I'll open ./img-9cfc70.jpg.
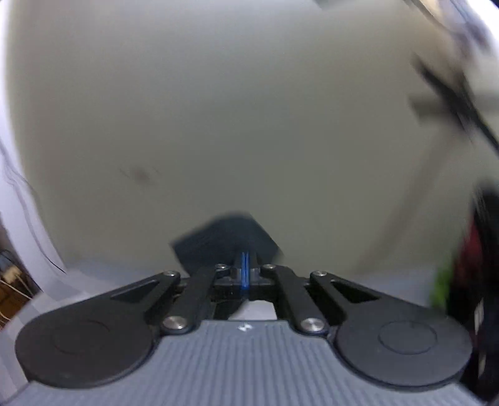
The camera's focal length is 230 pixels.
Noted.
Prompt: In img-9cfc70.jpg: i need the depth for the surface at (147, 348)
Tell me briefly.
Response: Roughly 45 mm.

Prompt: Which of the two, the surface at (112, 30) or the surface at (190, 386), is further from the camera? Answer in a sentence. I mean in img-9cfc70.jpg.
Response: The surface at (112, 30) sits farther back.

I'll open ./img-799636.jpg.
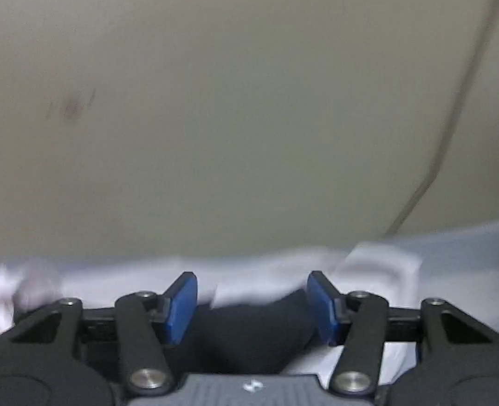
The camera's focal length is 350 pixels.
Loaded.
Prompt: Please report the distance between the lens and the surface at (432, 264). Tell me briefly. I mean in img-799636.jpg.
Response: Maybe 407 mm.

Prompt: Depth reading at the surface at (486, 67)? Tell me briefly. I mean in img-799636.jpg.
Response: Looks like 403 mm.

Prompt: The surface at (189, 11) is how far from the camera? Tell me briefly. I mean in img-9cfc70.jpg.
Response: Maybe 291 mm.

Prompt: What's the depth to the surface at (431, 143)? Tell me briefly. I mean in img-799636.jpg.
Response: Approximately 480 mm.

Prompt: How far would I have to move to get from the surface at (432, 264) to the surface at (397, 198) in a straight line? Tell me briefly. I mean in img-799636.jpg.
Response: Close to 146 mm.

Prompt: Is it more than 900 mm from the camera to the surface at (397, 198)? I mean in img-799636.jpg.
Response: no

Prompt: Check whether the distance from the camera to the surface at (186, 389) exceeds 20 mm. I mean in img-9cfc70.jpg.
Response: yes

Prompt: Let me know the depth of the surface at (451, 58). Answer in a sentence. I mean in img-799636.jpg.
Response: The camera is 419 mm from the surface at (451, 58).

